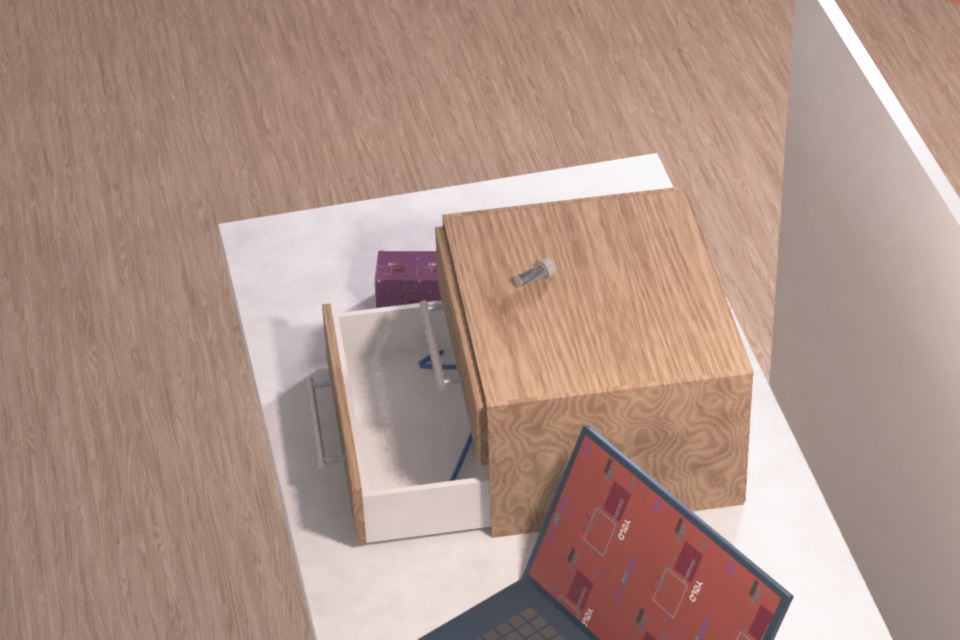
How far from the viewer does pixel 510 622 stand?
2.844 meters

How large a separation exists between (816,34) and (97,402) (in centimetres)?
159.6

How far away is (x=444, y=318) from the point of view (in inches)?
125.97

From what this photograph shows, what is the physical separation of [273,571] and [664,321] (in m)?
1.268

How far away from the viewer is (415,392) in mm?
3165

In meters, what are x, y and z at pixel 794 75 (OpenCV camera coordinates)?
(0.465, -0.362, 3.528)

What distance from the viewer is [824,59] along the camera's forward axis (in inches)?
132.90

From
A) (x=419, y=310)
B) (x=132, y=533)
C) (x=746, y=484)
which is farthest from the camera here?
(x=132, y=533)

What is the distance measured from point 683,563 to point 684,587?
1.07 inches

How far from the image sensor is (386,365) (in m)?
3.208

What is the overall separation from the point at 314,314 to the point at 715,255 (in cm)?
145.9

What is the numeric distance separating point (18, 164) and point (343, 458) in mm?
2096

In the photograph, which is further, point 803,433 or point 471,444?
point 803,433

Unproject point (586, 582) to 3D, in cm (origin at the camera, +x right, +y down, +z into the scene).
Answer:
(12.6, 31.1, 282.2)

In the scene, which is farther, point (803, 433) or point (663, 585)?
point (803, 433)

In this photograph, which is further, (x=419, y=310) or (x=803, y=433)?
(x=803, y=433)

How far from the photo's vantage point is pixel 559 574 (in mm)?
2855

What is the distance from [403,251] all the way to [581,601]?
67.3cm

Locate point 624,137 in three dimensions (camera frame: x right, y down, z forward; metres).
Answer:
(0.297, -0.375, 4.896)

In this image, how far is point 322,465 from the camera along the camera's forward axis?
9.821 ft

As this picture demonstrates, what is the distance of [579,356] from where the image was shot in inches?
113.85

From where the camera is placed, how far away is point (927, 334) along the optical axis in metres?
3.143

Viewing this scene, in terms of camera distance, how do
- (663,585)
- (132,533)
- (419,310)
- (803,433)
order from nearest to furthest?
(663,585), (419,310), (803,433), (132,533)
